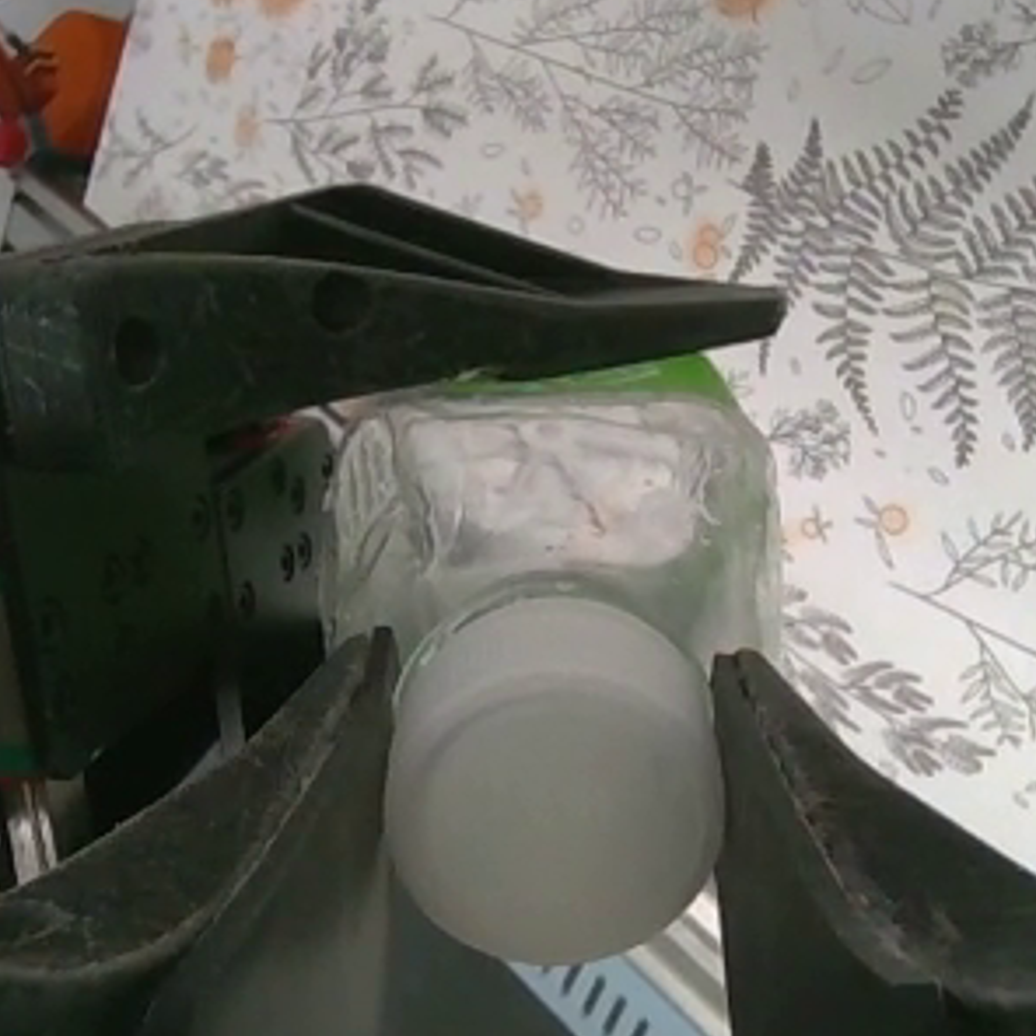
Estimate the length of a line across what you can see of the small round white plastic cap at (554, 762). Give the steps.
Actual span ~ 3.4 cm
Opposite edges: (554, 596), (554, 960)
Span in the image = 960 - 596 = 364 px
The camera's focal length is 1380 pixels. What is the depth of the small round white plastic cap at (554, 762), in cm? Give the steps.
Depth = focal length * actual span / span in the image = 1380 * 3.4 / 364 = 12.9 cm
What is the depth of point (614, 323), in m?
0.196
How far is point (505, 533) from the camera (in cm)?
15.7
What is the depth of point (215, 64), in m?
0.611
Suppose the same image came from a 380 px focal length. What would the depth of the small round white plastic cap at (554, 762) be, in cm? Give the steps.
Depth = focal length * actual span / span in the image = 380 * 3.4 / 364 = 3.5 cm
